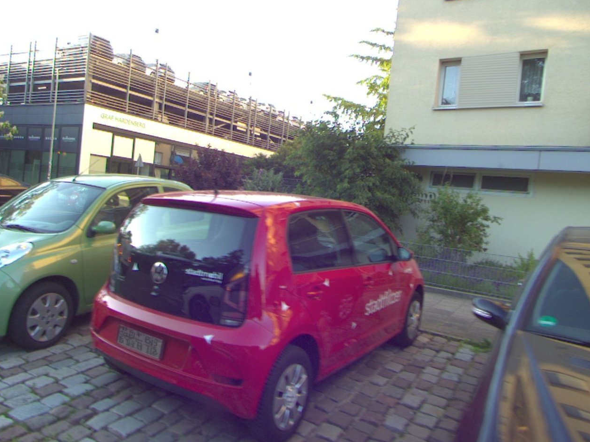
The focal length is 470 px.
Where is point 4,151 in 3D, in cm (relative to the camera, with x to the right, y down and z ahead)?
(-2259, -522, 3431)

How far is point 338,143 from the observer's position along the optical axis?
1193 centimetres

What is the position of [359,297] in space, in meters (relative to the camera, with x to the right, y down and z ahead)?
(0.48, 0.56, 3.62)

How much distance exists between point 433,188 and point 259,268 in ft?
35.3

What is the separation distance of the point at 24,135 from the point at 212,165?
73.8 ft

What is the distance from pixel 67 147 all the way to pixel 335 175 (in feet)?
68.7

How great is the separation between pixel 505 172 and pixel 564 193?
1313 millimetres

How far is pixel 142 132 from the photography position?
98.3 feet

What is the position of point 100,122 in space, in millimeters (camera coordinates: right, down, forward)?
(-11819, -5725, 27204)

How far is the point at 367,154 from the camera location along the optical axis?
11.7m

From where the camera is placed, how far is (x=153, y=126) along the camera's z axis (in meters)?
30.6

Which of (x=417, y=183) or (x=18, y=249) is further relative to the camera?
(x=417, y=183)

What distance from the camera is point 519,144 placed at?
37.8 ft

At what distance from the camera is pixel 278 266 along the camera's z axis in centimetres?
280

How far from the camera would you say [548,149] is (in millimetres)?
10611

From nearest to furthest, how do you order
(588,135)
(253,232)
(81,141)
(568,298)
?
(253,232) < (568,298) < (588,135) < (81,141)

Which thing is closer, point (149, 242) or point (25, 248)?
point (149, 242)

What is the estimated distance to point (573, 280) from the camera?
3.30 m

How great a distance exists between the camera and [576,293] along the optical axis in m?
3.58

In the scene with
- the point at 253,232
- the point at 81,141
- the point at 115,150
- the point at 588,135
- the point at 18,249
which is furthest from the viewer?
the point at 115,150

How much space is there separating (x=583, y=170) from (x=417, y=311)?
7.36m

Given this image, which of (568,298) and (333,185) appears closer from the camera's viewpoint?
(568,298)

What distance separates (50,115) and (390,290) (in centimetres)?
2932
